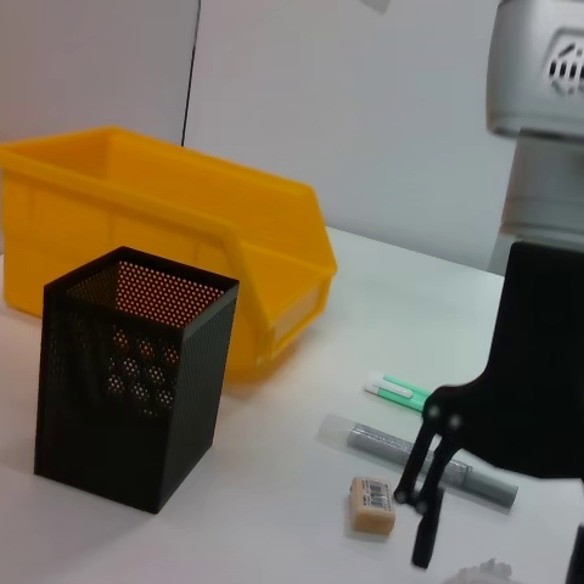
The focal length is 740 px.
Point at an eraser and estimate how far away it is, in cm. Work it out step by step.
Location: (372, 504)
Endpoints: (371, 478), (371, 534)
Apparent size = 534 - 478 = 56 px
Real size ≈ 3.1 cm
Depth = focal length · real size / apparent size = 740 · 3.1 / 56 = 41.0 cm
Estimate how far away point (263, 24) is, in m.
0.876
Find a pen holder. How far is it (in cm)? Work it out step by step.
Location: (130, 371)
Endpoints: (106, 498), (147, 254)
Apparent size = √((147 - 106)² + (498 - 254)²) = 247 px
Real size ≈ 13.0 cm
Depth = focal length · real size / apparent size = 740 · 13.0 / 247 = 38.9 cm
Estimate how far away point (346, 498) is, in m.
0.428
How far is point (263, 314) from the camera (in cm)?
47.0
